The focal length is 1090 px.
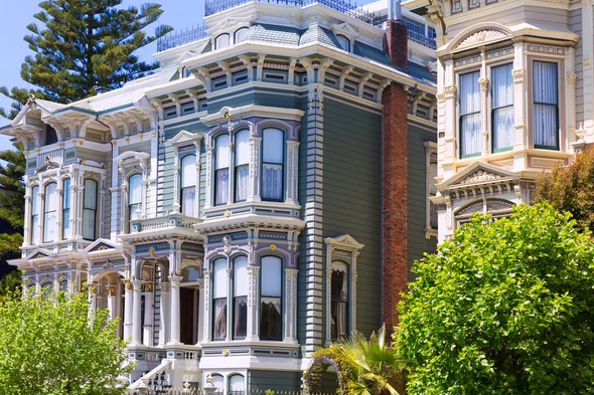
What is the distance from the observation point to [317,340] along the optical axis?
3400 centimetres

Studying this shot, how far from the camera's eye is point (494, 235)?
20.9 m

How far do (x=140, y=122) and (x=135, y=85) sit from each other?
261 cm

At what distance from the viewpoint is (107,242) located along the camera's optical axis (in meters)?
40.1

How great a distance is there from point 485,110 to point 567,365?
33.2 feet

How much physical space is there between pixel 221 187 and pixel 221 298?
3.68 m

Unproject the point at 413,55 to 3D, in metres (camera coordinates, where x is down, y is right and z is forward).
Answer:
(-5.29, 4.34, 40.55)

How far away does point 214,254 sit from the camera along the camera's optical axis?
115 feet

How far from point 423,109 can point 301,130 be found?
6308 millimetres

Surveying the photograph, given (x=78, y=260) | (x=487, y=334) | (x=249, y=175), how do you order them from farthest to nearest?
1. (x=78, y=260)
2. (x=249, y=175)
3. (x=487, y=334)

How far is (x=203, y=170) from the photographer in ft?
124

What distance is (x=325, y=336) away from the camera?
34.4 meters

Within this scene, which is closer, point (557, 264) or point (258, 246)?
point (557, 264)

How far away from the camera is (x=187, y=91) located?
3844cm

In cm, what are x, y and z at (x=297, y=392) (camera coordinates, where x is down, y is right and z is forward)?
(607, 2, 3378)

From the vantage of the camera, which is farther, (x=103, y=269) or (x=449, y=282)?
(x=103, y=269)

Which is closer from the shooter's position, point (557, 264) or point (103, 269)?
point (557, 264)

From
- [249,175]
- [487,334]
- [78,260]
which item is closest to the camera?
[487,334]

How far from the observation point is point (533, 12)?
1099 inches

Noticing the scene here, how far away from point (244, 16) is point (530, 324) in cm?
2011

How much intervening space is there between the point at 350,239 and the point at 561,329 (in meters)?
16.2

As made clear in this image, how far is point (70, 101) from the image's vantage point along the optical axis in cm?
5774

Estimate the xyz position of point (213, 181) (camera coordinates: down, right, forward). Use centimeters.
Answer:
(-53, -275, 3600)
